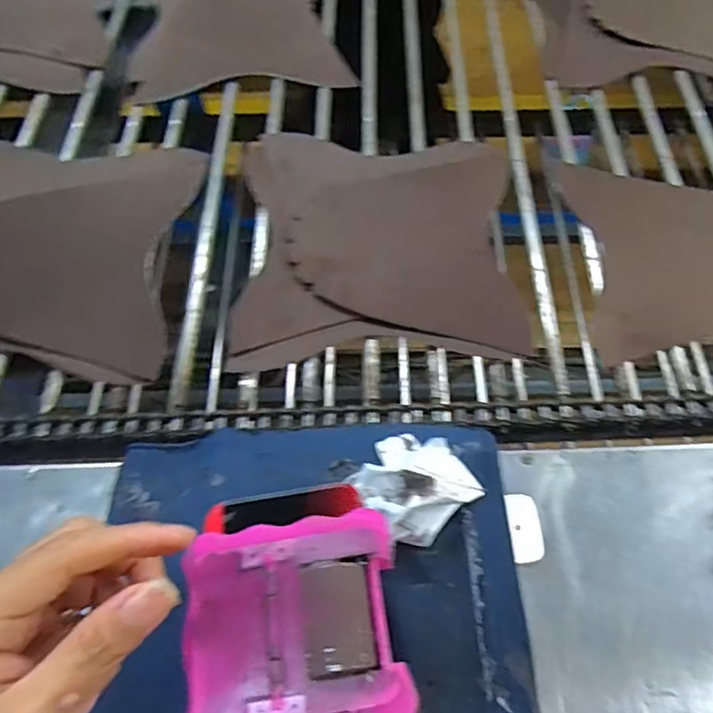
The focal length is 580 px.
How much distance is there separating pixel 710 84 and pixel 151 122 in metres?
0.701

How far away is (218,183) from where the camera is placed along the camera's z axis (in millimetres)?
666

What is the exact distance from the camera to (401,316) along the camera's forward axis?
54.6 centimetres

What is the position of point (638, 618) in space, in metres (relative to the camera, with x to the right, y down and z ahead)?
(0.203, 0.190, 0.386)

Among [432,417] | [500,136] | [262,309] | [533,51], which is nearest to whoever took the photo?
[432,417]

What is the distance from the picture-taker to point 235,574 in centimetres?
29.7

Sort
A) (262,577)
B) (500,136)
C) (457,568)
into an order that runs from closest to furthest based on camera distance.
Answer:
(262,577), (457,568), (500,136)

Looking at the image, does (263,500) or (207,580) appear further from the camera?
(263,500)

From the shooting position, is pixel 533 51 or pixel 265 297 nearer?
pixel 265 297

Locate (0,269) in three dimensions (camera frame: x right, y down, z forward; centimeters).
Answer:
(-34.9, -8.3, 61.1)

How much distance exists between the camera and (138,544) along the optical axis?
21.5 centimetres

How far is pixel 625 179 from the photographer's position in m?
0.652

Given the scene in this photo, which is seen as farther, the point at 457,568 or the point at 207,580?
the point at 457,568

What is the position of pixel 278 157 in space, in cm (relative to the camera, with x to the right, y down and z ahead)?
(-8.5, -22.1, 68.0)

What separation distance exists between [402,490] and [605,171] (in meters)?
0.472

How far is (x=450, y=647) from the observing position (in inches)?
14.94

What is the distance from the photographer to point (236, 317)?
567mm

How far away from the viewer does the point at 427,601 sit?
394mm

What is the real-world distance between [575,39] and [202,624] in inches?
32.43

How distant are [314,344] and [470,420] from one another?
0.161 metres

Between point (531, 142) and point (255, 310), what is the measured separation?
384 mm

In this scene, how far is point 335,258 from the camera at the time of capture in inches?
23.29

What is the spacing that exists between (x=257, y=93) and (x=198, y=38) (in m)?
0.121
